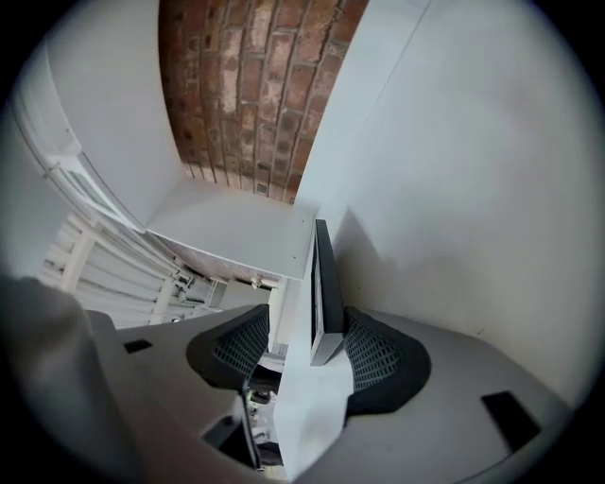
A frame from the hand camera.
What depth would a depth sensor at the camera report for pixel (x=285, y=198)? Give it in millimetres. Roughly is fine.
~552 millimeters
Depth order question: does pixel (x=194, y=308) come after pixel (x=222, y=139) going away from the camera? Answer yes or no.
yes
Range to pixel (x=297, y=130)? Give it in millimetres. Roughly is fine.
~327 millimeters
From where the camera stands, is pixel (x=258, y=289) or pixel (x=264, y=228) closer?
pixel (x=264, y=228)
